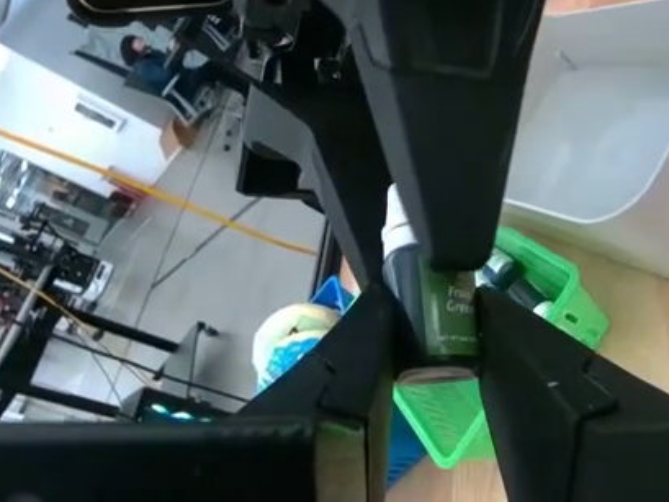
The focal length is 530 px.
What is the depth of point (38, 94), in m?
5.319
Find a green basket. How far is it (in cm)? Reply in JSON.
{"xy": [440, 406], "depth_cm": 29.8}
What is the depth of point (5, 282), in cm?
258.4
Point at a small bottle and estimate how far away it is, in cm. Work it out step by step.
Position in the image: (434, 291)
Opposite edges: (387, 285), (474, 278)
Size in the image = sqrt((474 - 387)^2 + (285 - 278)^2) = 87 px
Real size: about 1.6 cm
Distance from the camera = focal length * real size / size in the image = 530 * 1.6 / 87 = 9.7 cm
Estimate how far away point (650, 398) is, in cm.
6.2
